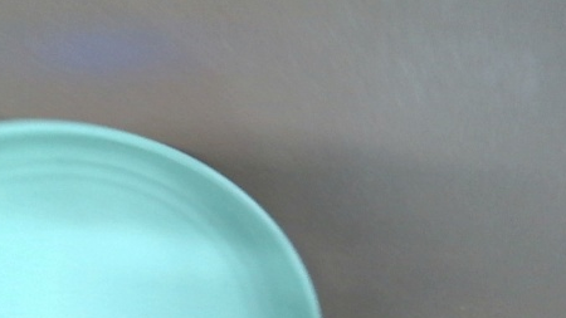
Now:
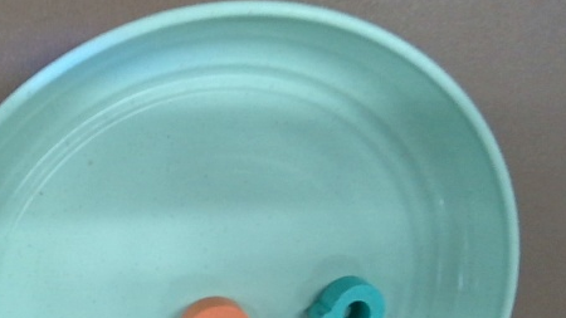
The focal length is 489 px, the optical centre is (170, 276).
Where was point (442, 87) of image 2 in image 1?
[265, 223]
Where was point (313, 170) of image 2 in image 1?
[165, 260]
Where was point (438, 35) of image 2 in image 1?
[296, 169]
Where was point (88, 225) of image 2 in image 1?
out of view
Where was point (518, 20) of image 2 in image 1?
[368, 172]
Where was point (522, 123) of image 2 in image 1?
[365, 255]
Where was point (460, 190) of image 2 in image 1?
[286, 305]
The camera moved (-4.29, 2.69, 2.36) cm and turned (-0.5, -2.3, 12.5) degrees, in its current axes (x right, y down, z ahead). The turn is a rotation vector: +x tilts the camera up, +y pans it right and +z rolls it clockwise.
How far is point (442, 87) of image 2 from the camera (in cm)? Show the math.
In image 1: (265, 223)
Lens distortion: small
Without the rotation = (265, 223) rotated by (0.5, 2.3, -12.5) degrees = (271, 197)
Disparity in x = 271 - 442 = -171 px
Pixels from centre = 271 - 170 = 101 px
Depth = (focal length · move right - pixels from centre · move ahead) / disparity = (489 · (-4.29) - 101 · 2.36) / (-171) = (-2097.81 - 238.36) / (-171) = -2336.17 / (-171) = 13.7 cm
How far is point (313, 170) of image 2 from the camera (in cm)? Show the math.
In image 1: (165, 260)
Lens distortion: small
Without the rotation = (165, 260) rotated by (0.5, 2.3, -12.5) degrees = (181, 255)
Disparity in x = 181 - 313 = -132 px
Pixels from centre = 181 - 170 = 11 px
Depth = (focal length · move right - pixels from centre · move ahead) / disparity = (489 · (-4.29) - 11 · 2.36) / (-132) = (-2097.81 - 25.96) / (-132) = -2123.77 / (-132) = 16.1 cm
